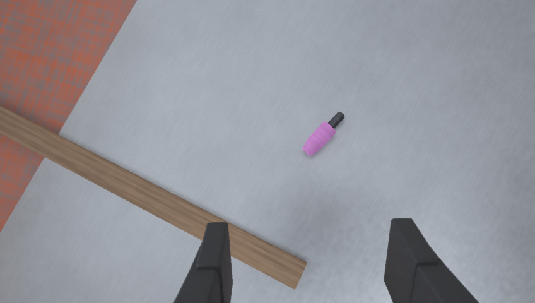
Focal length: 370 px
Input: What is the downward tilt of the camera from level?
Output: 80°
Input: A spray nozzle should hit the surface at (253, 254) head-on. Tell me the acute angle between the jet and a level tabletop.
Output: 90°
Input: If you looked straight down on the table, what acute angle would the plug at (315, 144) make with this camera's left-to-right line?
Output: 46°
